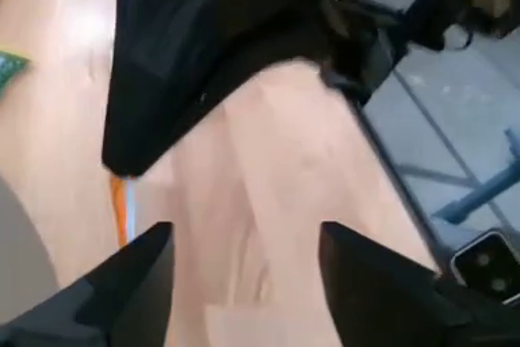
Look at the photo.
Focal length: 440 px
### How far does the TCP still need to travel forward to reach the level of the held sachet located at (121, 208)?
13 centimeters

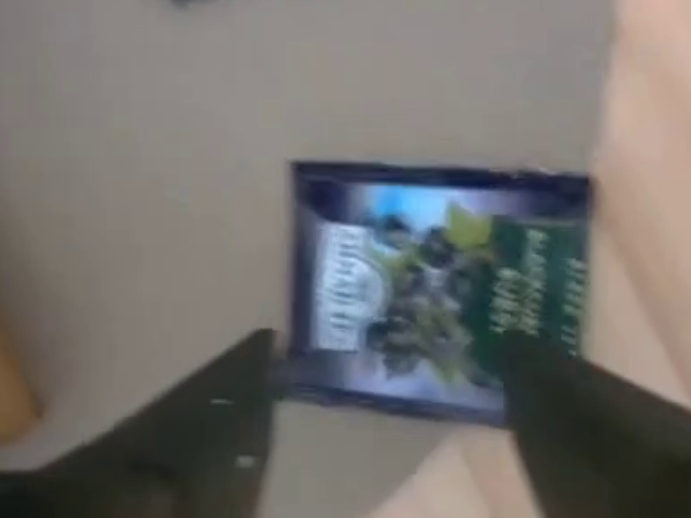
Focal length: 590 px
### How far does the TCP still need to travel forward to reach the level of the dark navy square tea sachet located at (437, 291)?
5 centimeters

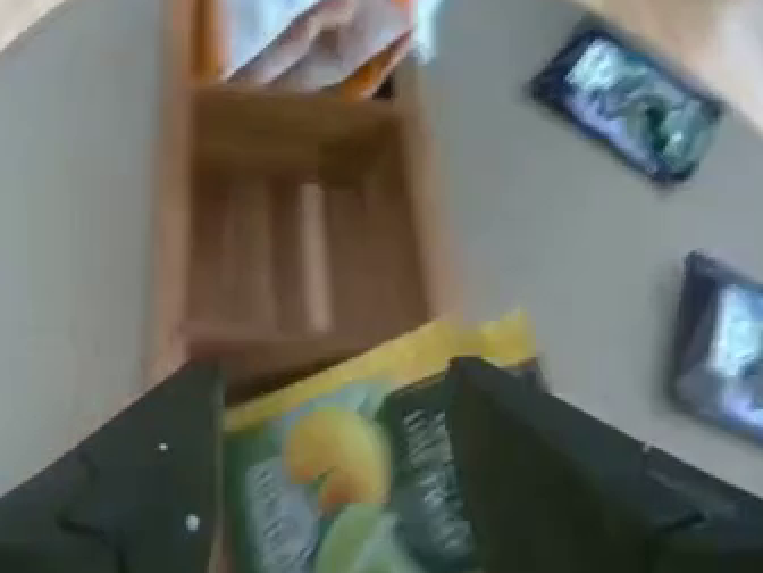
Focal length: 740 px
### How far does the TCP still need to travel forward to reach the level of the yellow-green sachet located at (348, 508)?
4 centimeters

